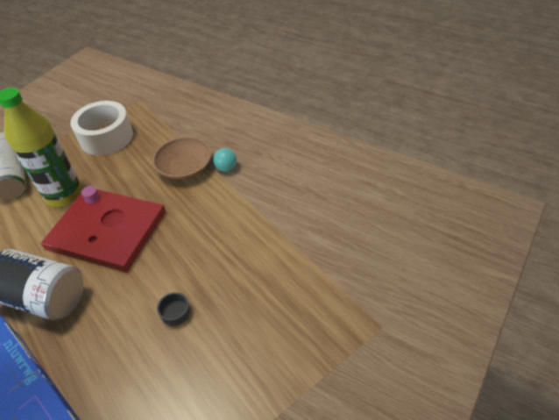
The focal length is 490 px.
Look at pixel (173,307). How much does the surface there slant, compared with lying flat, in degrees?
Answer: 1
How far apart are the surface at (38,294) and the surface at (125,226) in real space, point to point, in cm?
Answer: 17.0
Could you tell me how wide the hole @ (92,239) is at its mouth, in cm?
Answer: 1.4
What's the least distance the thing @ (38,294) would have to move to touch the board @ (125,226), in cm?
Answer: 3.8
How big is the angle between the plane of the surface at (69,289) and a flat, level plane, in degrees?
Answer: 90
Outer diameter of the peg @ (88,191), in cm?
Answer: 2.3
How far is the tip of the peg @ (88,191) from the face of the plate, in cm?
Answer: 1.7
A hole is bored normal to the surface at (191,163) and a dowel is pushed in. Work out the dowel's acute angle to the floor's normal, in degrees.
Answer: 0
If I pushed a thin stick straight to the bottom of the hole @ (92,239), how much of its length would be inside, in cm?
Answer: 0.9
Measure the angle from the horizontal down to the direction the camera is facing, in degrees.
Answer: 49
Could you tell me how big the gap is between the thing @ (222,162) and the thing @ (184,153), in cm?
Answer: 0.6
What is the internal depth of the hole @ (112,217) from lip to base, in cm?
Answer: 0.7
